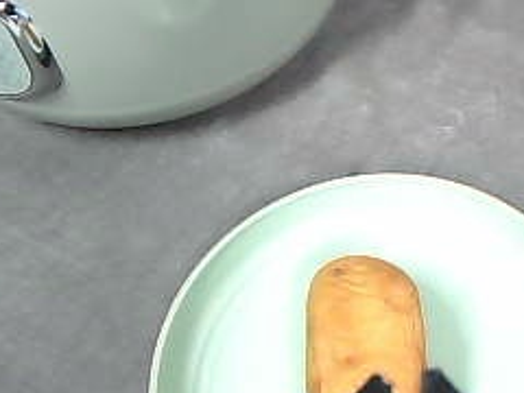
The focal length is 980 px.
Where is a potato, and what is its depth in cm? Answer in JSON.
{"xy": [363, 302], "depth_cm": 41.5}
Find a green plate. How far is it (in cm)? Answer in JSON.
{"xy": [511, 319], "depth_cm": 45.9}
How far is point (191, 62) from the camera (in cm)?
48.8
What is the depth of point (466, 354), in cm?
45.3
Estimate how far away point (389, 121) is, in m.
0.54
